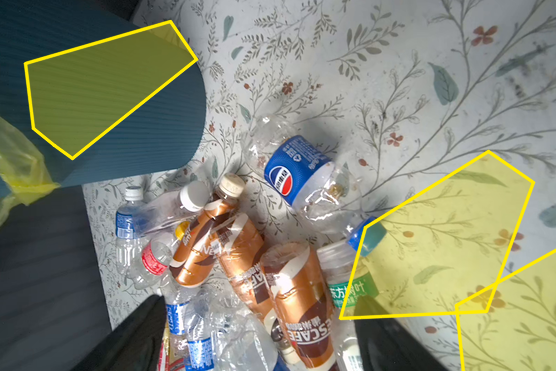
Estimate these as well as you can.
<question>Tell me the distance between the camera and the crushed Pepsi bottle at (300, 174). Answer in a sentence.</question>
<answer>Its depth is about 8.1 inches.</answer>
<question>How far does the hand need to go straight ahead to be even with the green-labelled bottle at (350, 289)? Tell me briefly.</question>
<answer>The green-labelled bottle at (350, 289): 3.0 inches.</answer>
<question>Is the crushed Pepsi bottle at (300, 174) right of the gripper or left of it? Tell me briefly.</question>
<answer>Right, no doubt.</answer>
